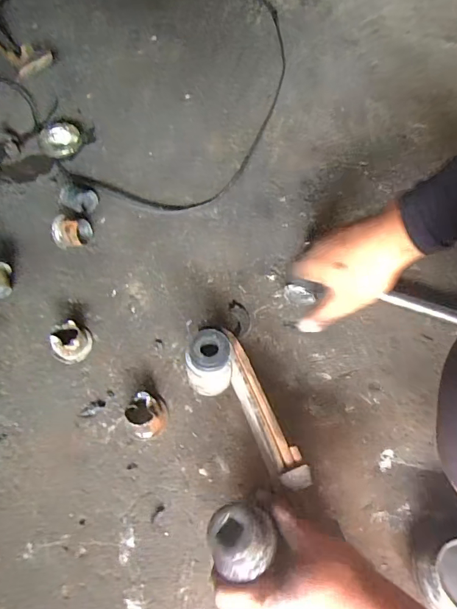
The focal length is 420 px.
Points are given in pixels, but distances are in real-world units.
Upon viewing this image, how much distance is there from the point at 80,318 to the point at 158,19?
0.803m

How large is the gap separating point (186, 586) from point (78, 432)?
218 mm

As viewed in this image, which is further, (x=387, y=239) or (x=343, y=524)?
(x=343, y=524)

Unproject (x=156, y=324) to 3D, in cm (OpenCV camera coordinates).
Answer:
(-10.4, 3.0, 61.0)

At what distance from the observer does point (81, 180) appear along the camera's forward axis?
2.490ft

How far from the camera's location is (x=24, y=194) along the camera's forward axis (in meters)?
0.755

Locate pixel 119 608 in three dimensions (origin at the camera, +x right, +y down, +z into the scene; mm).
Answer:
(-113, 316, 436)

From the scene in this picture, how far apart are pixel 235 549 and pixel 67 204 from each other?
1.911 ft

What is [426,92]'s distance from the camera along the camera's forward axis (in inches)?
34.63

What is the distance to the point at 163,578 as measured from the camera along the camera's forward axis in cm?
44.9

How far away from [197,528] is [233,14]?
108.0 centimetres

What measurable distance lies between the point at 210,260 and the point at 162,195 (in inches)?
6.63

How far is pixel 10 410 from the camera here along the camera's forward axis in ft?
1.798

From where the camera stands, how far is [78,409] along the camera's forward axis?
546mm

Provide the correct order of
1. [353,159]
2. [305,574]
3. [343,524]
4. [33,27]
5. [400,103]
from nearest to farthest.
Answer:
[305,574] < [343,524] < [353,159] < [400,103] < [33,27]

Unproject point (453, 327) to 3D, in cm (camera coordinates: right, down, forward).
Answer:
(31.3, 3.3, 58.5)

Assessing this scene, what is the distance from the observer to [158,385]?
22.10 inches

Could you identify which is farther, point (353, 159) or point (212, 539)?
point (353, 159)

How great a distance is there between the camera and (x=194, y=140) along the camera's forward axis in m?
0.802

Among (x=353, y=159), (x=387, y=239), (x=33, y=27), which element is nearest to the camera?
(x=387, y=239)

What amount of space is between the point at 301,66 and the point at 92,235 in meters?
0.601

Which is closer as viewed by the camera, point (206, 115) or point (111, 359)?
point (111, 359)

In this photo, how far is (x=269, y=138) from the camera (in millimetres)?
811
